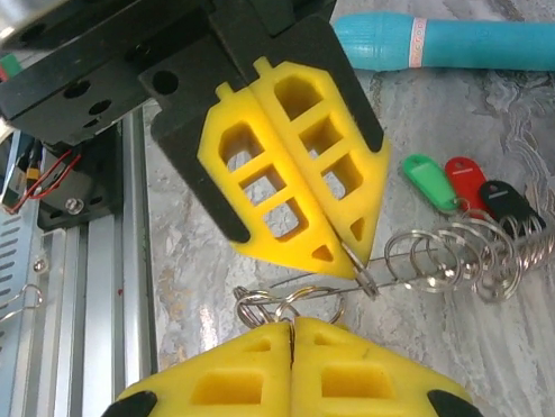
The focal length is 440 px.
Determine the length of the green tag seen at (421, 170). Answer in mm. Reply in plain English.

Measured end to end, the green tag seen at (421, 170) is approximately 46mm.

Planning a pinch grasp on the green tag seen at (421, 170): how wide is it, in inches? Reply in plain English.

In reality, the green tag seen at (421, 170) is 0.8in wide.

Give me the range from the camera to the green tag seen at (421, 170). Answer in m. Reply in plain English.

From the viewpoint of this photo, the green tag seen at (421, 170) is 0.283m away.

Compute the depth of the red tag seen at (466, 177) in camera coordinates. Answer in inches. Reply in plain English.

Relative to the camera, the red tag seen at (466, 177) sits at a depth of 10.7in.

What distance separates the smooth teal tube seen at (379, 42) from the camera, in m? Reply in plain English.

Relative to the camera, the smooth teal tube seen at (379, 42) sits at a depth of 0.328m.

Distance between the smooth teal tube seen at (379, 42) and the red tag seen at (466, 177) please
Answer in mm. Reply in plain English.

The direct distance between the smooth teal tube seen at (379, 42) and the red tag seen at (466, 177) works out to 123mm.

